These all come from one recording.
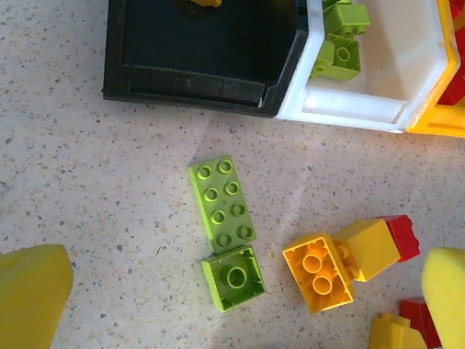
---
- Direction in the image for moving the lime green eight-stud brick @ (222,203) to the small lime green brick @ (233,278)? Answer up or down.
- Down.
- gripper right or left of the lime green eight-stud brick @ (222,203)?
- Right.
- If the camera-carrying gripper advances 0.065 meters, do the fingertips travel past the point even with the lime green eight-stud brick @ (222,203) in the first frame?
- No.
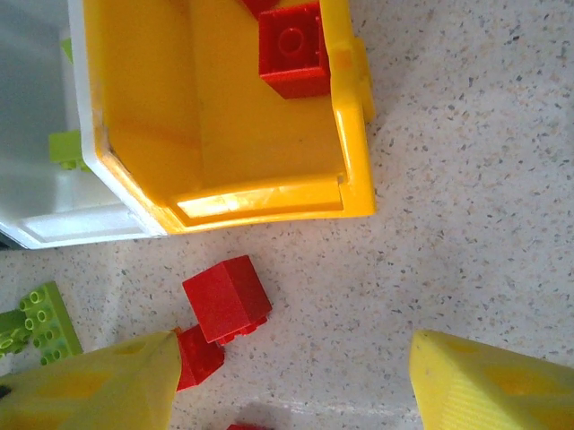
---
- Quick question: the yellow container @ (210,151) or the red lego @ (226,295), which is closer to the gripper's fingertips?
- The red lego.
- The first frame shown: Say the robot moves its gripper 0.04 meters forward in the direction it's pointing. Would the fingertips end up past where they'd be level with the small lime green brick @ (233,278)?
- No.
